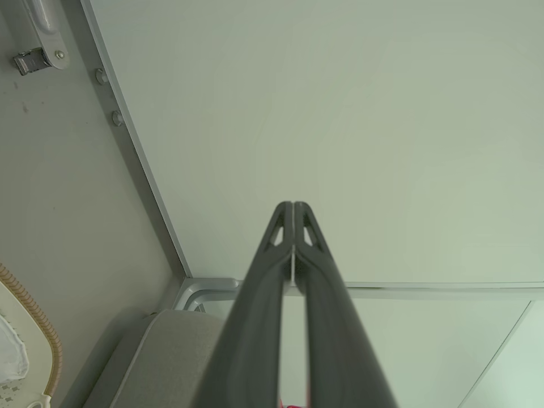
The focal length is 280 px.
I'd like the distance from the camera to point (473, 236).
0.677 metres
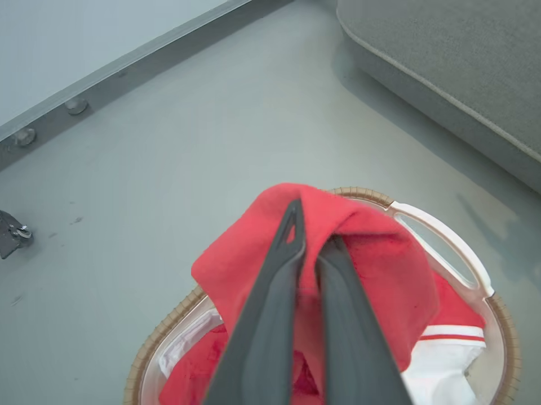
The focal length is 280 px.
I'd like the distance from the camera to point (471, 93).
0.315 metres
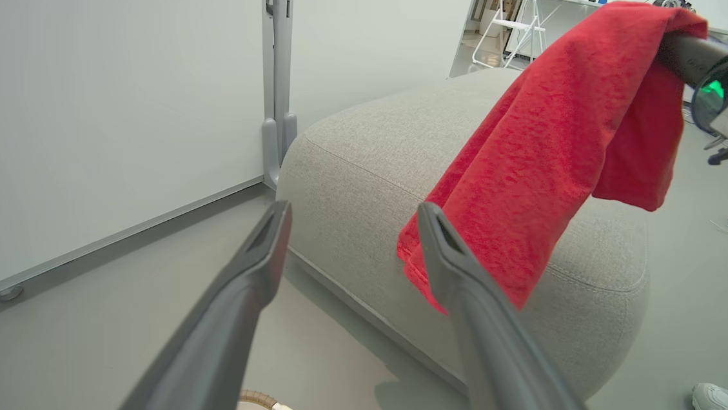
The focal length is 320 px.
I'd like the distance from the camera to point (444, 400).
0.533 metres
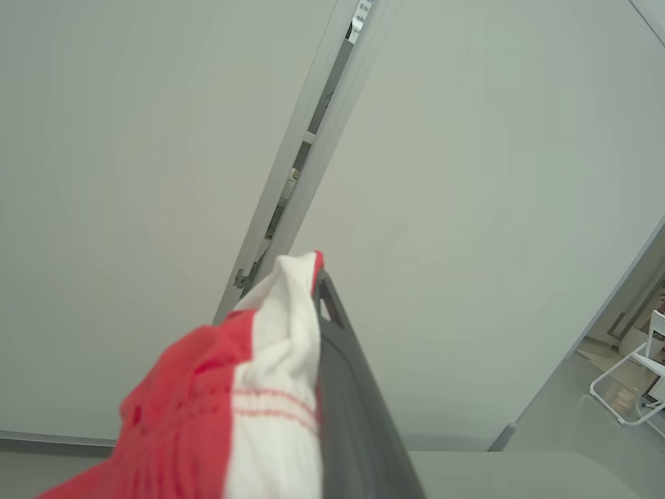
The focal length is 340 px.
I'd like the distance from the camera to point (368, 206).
0.628 metres
